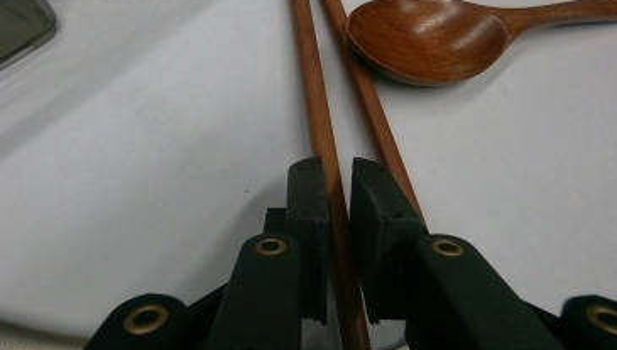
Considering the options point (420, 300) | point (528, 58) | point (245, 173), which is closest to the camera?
point (420, 300)

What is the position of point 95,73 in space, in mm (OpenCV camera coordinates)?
(-77, -37, 130)

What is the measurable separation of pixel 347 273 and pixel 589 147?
0.108 metres

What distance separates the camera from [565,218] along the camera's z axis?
0.120 m

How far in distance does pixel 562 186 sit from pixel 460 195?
0.121ft

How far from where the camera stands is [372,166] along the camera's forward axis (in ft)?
0.305

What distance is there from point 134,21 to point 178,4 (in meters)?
0.019

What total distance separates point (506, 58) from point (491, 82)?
16mm

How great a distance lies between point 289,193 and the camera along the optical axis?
0.082 m

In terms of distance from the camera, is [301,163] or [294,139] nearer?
[301,163]

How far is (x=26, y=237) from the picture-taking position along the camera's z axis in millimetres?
104

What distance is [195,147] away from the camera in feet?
0.397

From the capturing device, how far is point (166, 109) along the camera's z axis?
12.6 centimetres

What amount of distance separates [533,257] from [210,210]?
101mm

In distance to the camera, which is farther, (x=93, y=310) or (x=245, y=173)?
(x=245, y=173)

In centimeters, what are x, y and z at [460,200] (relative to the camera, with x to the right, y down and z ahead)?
(5.0, 0.8, 12.0)

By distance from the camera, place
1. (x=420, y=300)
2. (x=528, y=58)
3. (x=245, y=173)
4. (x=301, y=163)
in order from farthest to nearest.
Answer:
(x=528, y=58) → (x=245, y=173) → (x=301, y=163) → (x=420, y=300)

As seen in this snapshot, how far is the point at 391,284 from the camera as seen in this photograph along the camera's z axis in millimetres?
75

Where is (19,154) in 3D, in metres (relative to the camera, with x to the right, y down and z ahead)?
(-0.092, -0.006, 0.115)

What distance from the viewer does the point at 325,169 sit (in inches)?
3.95

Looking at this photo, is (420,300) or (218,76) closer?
(420,300)

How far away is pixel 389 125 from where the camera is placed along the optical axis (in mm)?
130

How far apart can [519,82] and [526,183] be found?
0.045 m
